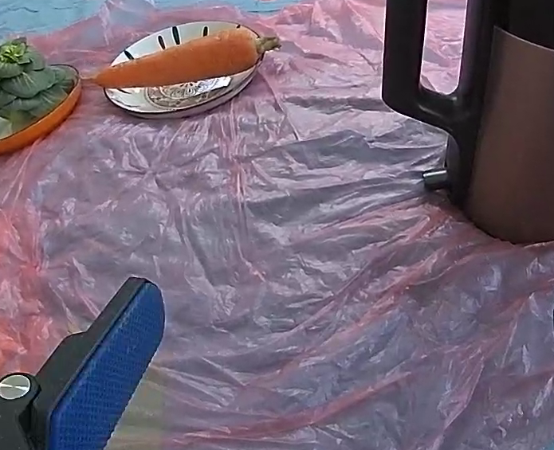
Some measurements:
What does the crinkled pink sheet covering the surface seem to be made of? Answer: Thin plastic film
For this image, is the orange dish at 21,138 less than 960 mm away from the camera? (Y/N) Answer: Y
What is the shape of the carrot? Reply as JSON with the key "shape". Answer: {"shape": "long and tapered"}
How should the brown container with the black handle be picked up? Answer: By its handle, keeping it upright
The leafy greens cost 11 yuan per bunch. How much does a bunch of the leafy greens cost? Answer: 11 yuan
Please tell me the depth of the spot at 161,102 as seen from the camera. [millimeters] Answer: 499
